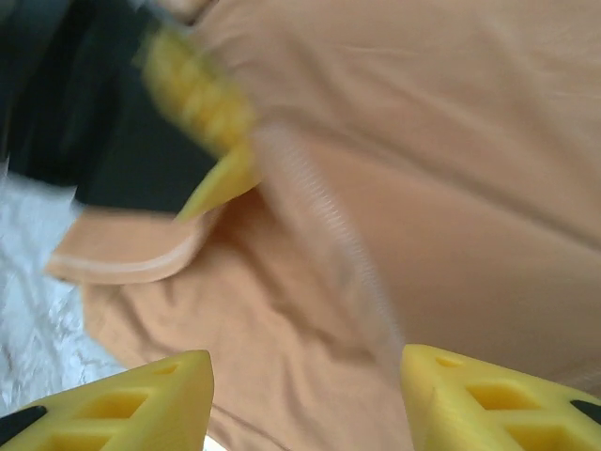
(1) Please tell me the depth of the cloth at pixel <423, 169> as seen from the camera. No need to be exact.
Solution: About 24 cm
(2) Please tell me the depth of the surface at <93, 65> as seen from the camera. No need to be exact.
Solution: About 10 cm
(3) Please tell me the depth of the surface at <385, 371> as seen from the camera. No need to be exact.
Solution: About 20 cm
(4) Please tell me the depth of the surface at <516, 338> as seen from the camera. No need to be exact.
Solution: About 19 cm
